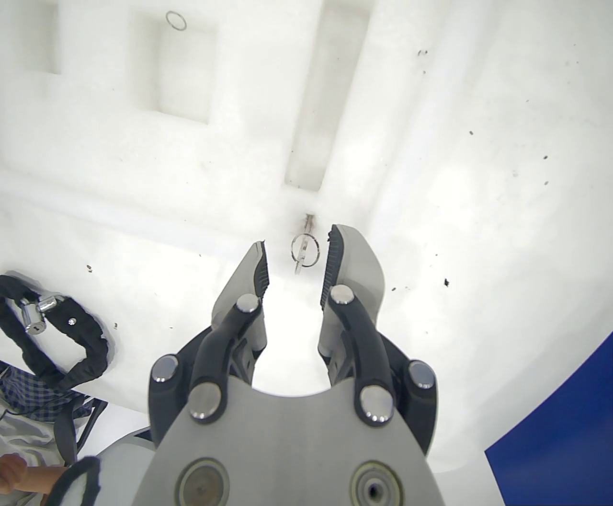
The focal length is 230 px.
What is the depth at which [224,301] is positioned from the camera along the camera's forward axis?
93mm

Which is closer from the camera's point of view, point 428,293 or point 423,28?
point 423,28

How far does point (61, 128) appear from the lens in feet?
0.463

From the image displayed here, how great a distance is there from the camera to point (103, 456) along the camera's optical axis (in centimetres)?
37.1

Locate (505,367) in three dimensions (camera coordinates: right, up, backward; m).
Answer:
(0.227, -0.134, -0.230)

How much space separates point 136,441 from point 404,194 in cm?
61.6

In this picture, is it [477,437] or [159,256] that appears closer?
[159,256]

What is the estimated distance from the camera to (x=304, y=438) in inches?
2.02

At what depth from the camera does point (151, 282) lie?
233 millimetres

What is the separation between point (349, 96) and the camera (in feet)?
0.383

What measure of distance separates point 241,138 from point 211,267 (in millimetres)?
127

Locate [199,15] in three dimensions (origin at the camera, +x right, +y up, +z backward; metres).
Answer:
(-0.050, 0.118, -0.109)

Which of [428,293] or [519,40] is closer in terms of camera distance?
[519,40]

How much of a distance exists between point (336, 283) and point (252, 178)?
88 millimetres

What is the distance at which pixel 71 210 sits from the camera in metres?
0.158

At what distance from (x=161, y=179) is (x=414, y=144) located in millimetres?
156

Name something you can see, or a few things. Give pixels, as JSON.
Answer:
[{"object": "key", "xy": [302, 254]}, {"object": "small ring", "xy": [175, 20]}]

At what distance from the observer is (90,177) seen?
153 millimetres
